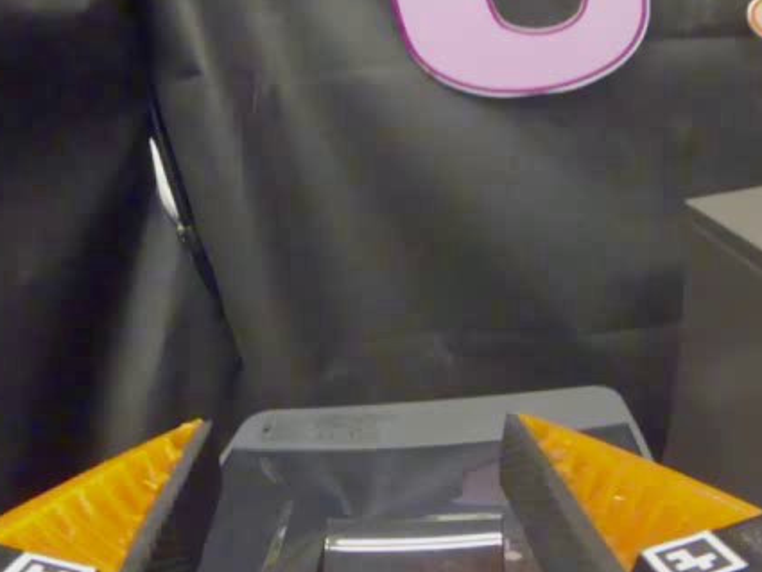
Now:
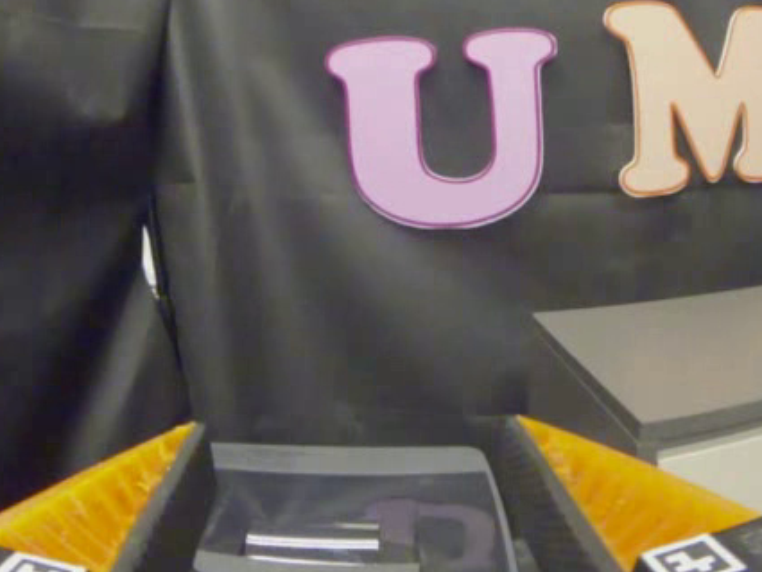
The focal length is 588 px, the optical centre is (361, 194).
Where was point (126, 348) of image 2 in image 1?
[150, 296]
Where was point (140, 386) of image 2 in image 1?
[174, 340]
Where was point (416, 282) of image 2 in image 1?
[505, 168]
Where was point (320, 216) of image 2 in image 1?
[369, 96]
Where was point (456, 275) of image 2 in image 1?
[554, 154]
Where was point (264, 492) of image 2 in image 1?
[342, 469]
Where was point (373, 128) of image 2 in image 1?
out of view
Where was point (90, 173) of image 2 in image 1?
[61, 85]
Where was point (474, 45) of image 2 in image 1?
out of view
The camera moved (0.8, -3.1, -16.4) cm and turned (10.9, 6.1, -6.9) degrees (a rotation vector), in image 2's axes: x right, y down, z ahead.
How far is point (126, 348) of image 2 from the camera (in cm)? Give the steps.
Same point in image 1: (150, 296)
Lens distortion: too large to triangulate
Estimated depth ≈ 60.7 cm
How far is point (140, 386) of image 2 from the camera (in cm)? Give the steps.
Same point in image 1: (174, 340)
Lens distortion: too large to triangulate
Estimated depth ≈ 60.4 cm
